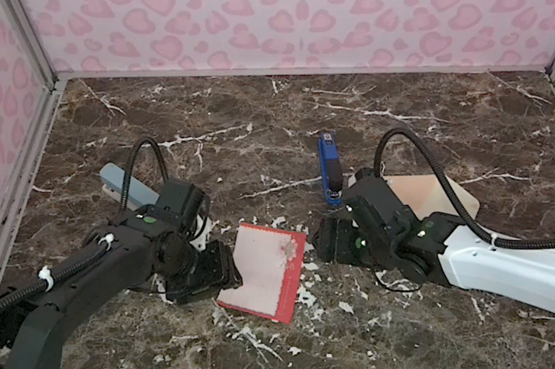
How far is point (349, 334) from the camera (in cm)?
85.7
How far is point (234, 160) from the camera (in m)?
1.080
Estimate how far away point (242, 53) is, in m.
1.232
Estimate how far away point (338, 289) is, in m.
0.906
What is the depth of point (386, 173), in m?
1.055
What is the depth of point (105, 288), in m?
0.557
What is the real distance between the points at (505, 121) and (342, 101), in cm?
34.9
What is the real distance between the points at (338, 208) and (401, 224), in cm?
32.8
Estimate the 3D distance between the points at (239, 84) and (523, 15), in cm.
64.1
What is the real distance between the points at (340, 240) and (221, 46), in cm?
59.0
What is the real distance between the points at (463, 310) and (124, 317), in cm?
56.0
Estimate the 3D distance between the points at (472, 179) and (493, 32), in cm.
36.2
